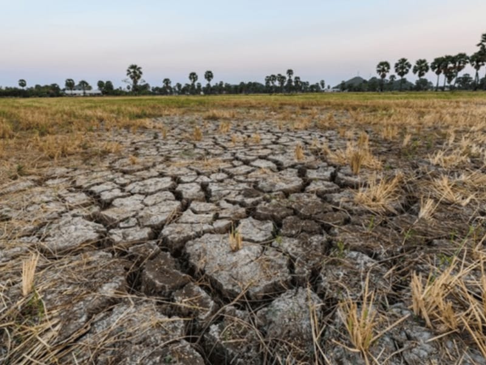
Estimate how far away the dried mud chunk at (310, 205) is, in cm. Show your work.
Opposite edges: (290, 207), (330, 206)
Actual size ~ 33.1 cm
Size in pixels = sqrt((330 - 290)**2 + (207 - 206)**2) = 40 px
Focal length ~ 280 px
Distance = focal length * actual size / size in pixels = 280 * 33.1 / 40 = 231.7 cm
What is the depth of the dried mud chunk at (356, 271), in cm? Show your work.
Opposite edges: (317, 283), (390, 284)
Actual size ~ 37.4 cm
Size in pixels = sqrt((390 - 317)**2 + (284 - 283)**2) = 73 px
Distance = focal length * actual size / size in pixels = 280 * 37.4 / 73 = 143.5 cm
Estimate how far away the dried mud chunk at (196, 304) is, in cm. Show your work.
Opposite edges: (176, 290), (209, 318)
Actual size ~ 20.7 cm
Size in pixels = sqrt((209 - 176)**2 + (318 - 290)**2) = 43 px
Distance = focal length * actual size / size in pixels = 280 * 20.7 / 43 = 134.8 cm
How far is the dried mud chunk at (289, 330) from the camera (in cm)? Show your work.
Opposite edges: (290, 289), (290, 364)
Actual size ~ 32.4 cm
Size in pixels = 364 - 289 = 75 px
Distance = focal length * actual size / size in pixels = 280 * 32.4 / 75 = 121.0 cm
